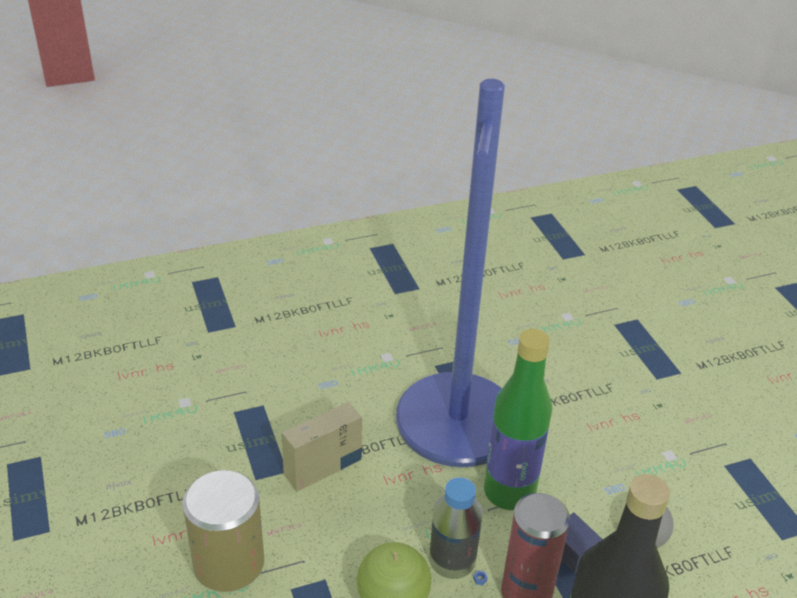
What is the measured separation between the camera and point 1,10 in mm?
4201

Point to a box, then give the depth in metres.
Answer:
(322,446), 1.106 metres

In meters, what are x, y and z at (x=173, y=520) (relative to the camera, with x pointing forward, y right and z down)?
(1.092, -0.244, 0.241)

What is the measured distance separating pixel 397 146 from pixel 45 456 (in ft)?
8.084

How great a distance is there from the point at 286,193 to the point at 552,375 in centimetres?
207.6

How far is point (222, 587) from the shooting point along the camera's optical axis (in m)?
1.015

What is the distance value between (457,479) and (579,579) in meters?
0.200

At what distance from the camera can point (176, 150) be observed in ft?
11.192

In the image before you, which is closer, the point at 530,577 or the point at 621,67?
the point at 530,577

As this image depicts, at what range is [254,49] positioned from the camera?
157.71 inches

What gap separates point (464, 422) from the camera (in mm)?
1198

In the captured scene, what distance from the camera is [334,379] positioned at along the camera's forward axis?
4.153 feet

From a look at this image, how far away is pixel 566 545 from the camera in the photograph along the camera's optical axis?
104.8cm

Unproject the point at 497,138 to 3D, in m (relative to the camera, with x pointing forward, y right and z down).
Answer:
(0.955, 0.094, -0.153)

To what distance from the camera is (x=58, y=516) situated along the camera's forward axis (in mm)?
1091

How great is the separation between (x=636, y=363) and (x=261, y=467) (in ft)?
1.651

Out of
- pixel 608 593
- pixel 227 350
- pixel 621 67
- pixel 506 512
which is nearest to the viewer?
pixel 608 593
